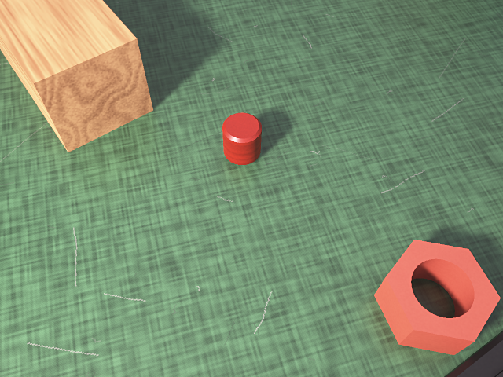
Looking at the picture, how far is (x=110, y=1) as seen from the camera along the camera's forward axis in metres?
0.314

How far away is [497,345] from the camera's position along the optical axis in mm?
182

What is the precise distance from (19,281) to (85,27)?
120 mm

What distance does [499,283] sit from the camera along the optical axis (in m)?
0.211

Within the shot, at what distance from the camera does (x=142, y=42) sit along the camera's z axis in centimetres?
29.3

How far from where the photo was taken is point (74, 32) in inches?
8.80

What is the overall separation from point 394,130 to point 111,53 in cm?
15.0

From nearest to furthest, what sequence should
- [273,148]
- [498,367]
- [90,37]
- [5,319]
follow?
1. [498,367]
2. [5,319]
3. [90,37]
4. [273,148]

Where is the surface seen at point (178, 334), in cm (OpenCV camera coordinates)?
(-3.0, 6.0, 19.6)

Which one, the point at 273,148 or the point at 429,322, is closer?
the point at 429,322

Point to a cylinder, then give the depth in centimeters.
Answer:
[242, 138], 22.6 centimeters

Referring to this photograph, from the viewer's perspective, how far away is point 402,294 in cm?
18.6

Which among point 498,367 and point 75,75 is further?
point 75,75

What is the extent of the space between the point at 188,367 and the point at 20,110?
0.169 metres

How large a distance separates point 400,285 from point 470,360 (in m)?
0.037

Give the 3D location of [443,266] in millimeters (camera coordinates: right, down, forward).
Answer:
(80, 33, 198)

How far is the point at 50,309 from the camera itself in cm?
20.1

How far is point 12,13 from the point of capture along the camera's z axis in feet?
0.755
